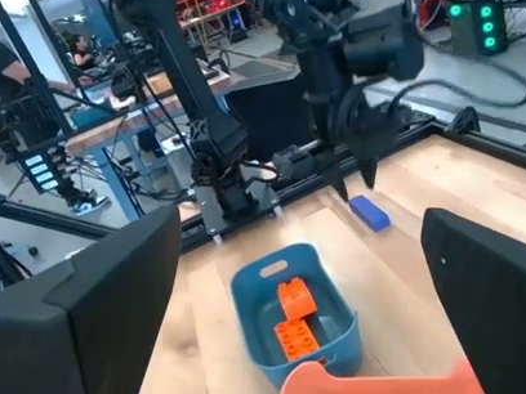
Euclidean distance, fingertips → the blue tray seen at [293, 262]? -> 38.7cm.
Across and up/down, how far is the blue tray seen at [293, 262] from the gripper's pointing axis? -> 2.3cm to the right; 22.6cm down.
